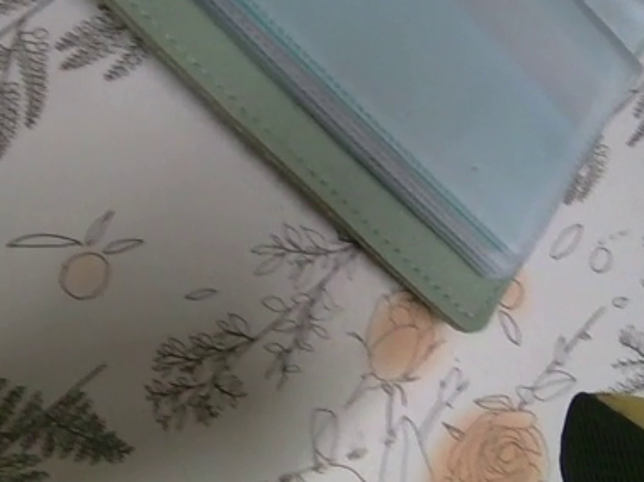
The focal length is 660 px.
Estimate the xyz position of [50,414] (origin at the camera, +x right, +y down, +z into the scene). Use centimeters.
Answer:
(-4.7, 3.0, 11.2)

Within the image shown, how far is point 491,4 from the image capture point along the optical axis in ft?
0.452

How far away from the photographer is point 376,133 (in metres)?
0.126

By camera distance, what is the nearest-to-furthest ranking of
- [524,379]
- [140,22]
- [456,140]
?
[140,22] < [456,140] < [524,379]

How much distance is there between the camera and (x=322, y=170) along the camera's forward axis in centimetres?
12.6

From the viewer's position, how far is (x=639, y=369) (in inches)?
6.77

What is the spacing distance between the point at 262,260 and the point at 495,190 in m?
0.049

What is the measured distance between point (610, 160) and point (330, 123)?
81 millimetres

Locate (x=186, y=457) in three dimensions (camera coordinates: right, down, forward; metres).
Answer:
(-0.025, 0.040, 0.123)

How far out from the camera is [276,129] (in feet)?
0.401

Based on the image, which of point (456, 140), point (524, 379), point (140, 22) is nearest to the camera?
point (140, 22)

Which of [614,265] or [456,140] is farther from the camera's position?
[614,265]

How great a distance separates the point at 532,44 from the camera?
0.469ft

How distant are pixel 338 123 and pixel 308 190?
14mm

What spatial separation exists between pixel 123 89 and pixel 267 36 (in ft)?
0.091

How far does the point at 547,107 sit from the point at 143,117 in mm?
85

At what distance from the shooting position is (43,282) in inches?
4.35

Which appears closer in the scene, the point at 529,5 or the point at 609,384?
the point at 529,5

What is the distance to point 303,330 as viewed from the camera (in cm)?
13.2

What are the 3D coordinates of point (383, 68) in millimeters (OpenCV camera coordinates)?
(12, -33, 126)

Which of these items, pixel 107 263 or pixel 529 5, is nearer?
pixel 107 263

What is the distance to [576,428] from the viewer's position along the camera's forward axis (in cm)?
9.6
